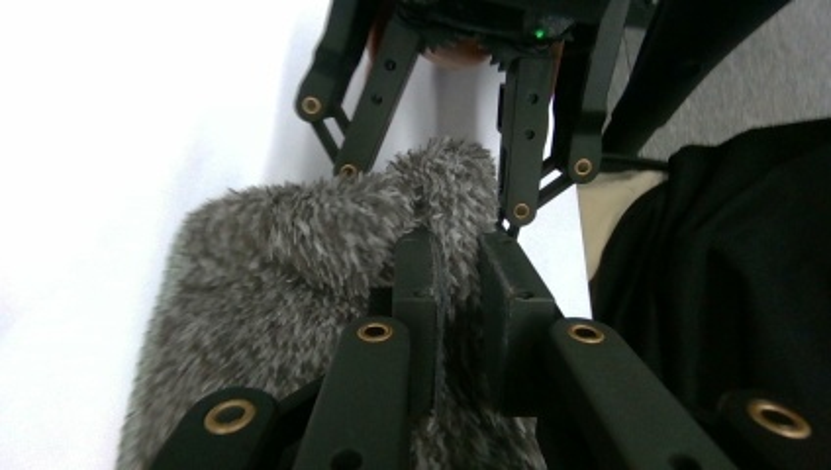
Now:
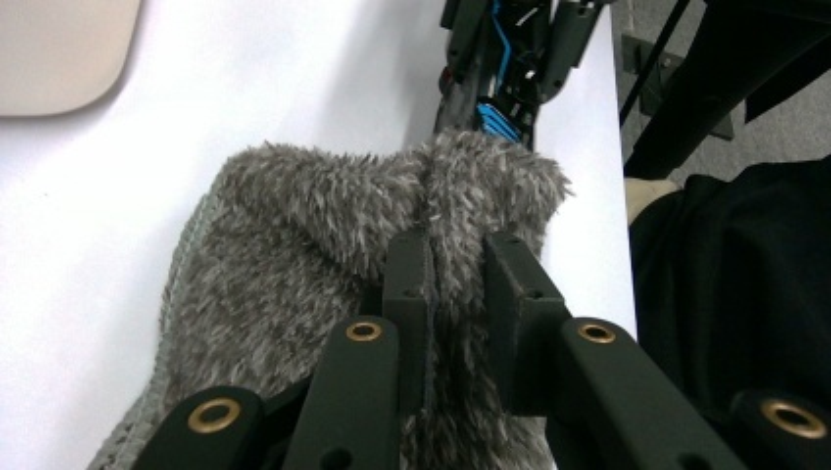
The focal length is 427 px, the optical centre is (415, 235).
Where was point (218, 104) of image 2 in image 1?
[101, 296]
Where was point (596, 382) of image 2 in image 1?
on the gripper
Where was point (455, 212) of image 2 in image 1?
moved
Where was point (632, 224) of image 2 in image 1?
[610, 238]
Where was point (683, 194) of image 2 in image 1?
[664, 193]
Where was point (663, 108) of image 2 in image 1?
[638, 75]
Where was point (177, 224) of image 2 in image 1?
[82, 467]
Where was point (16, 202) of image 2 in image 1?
out of view
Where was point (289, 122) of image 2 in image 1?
hidden
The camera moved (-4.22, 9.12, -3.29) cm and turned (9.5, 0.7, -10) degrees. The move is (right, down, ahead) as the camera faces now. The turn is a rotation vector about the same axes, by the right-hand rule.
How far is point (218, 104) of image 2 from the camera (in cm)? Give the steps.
In image 1: (101, 296)
Lens distortion: small
Without the rotation = (101, 296) rotated by (-9.5, -0.7, 10) degrees = (72, 312)
Disparity in y = 312 - 104 = 208 px
Pixels from centre = 312 - 235 = 77 px
Depth = (focal length * move down - pixels from centre * move ahead) / disparity = (427 * 9.12 - 77 * (-3.29)) / 208 = (3894.24 - (-253.33)) / 208 = 4147.57 / 208 = 19.9 cm
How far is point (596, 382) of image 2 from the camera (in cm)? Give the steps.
In image 1: it moves with the camera, so can't triangulate
Estimated depth ~ 5.8 cm
